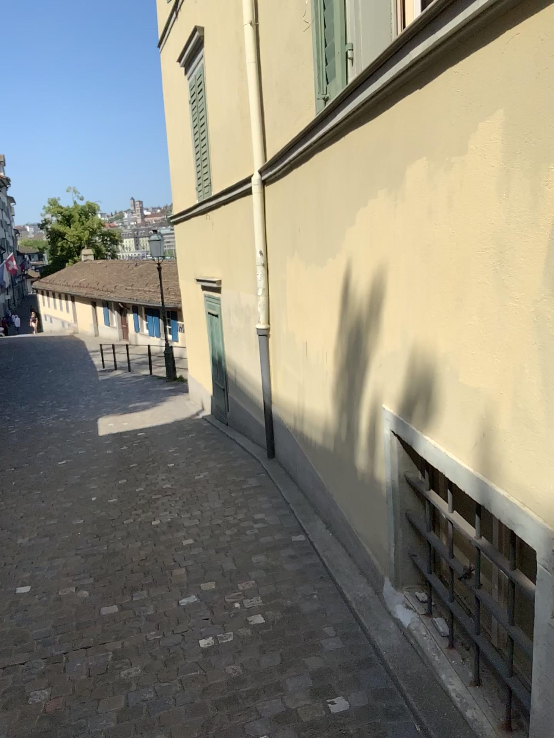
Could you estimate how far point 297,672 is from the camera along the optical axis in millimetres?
2521

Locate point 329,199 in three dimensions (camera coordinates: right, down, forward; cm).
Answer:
(29, -96, 354)

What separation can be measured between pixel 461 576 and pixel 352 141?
81.0 inches

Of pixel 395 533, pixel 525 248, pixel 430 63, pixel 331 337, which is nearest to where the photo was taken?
pixel 525 248

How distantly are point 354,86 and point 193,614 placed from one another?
8.78ft

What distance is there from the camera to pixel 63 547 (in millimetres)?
4387

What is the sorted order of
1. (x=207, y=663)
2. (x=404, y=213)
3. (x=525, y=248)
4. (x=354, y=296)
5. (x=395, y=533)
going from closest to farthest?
1. (x=525, y=248)
2. (x=404, y=213)
3. (x=207, y=663)
4. (x=395, y=533)
5. (x=354, y=296)

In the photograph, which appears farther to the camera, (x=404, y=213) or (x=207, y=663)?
(x=207, y=663)

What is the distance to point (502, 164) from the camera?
64.8 inches

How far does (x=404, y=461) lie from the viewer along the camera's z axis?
266cm

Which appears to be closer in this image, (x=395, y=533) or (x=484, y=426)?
(x=484, y=426)

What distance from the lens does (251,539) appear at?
13.5 feet

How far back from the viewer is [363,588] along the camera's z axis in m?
3.10

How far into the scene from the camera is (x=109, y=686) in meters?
2.59

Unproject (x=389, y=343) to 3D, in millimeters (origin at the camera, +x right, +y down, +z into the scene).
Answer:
(472, -101, 2625)

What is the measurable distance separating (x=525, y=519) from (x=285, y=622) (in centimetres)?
168

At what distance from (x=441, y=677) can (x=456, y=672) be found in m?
0.06

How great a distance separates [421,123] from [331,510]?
8.77 ft

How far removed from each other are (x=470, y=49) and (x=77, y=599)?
3.29 m

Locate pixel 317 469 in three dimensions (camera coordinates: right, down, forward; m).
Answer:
(0.27, 0.72, 4.32)

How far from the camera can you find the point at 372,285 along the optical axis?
2.83 m

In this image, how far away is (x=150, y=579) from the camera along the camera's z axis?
3654 millimetres

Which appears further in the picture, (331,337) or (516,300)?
(331,337)
